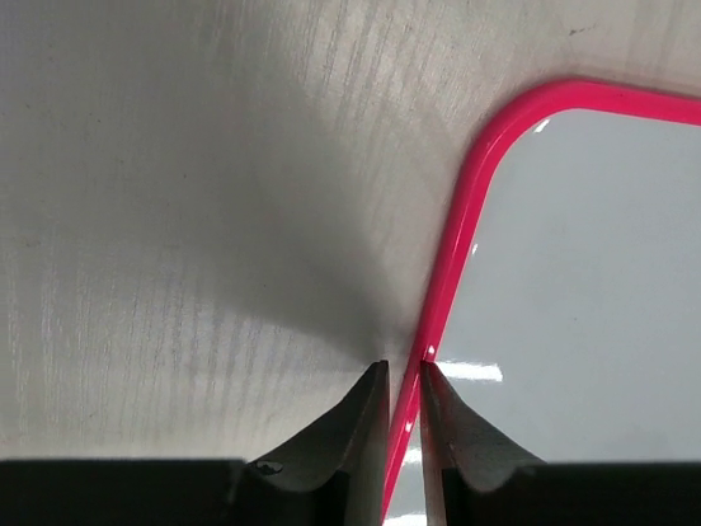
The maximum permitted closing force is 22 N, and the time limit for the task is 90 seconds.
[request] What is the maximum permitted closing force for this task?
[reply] 22 N
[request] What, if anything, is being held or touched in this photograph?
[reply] The pinkish-red rim of a flat panel
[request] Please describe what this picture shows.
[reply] Two dark gripper fingers are positioned at the pinkish-red rim of a glossy, pale grey panel lying on a light, wood-grained surface.
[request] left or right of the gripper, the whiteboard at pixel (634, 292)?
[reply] Right
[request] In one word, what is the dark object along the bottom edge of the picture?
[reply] Gripper
